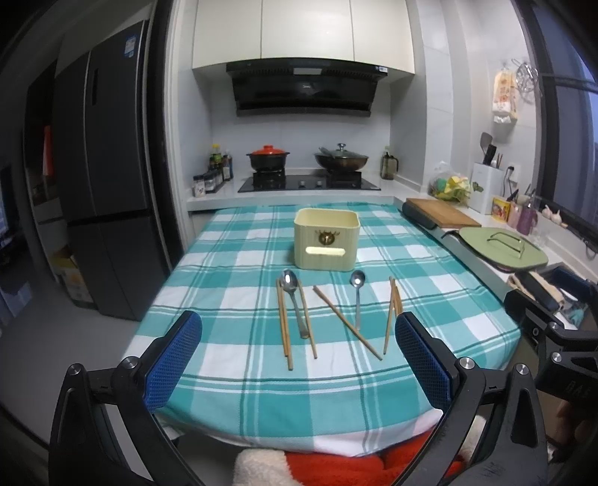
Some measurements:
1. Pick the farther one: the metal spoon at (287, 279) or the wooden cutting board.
I think the wooden cutting board.
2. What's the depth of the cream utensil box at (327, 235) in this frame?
About 54.7 cm.
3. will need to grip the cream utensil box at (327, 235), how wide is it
About 15.6 cm.
